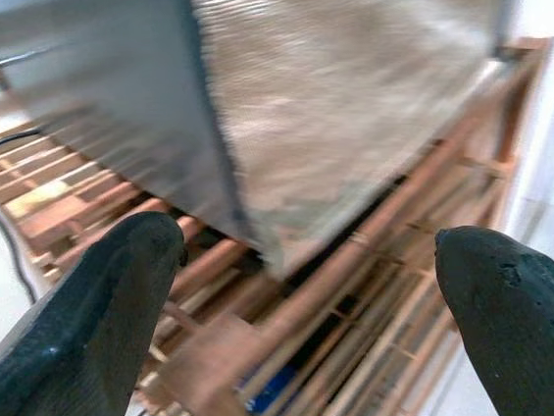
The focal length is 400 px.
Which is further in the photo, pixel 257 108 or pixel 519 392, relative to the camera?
pixel 257 108

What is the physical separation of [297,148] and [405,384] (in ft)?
1.679

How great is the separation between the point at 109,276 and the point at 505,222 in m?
0.789

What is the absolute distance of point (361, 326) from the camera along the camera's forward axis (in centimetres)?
45.7

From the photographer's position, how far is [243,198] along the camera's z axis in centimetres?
20.3

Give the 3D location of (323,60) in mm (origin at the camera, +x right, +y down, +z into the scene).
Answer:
(23, -76, 200)

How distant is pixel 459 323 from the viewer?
0.090m

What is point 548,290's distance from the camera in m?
0.064

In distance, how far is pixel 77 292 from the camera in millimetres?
62

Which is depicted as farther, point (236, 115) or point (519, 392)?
point (236, 115)

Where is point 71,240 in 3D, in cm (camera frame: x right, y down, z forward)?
(-18.5, 2.9, 35.5)

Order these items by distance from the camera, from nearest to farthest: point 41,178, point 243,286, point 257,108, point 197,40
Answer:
point 197,40 → point 257,108 → point 243,286 → point 41,178

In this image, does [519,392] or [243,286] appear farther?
[243,286]

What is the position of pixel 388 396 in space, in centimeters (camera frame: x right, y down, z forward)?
(16.6, 28.1, 59.6)

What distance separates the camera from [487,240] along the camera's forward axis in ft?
0.265

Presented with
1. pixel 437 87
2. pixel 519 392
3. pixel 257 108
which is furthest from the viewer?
pixel 437 87

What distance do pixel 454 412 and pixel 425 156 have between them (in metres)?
0.644

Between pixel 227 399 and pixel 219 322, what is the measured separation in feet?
0.137

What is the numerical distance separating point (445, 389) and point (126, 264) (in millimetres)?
888

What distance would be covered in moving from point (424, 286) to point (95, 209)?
38.0cm

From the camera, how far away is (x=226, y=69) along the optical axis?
0.168 meters

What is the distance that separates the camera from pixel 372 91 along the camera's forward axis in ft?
0.793

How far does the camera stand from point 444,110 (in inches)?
13.16
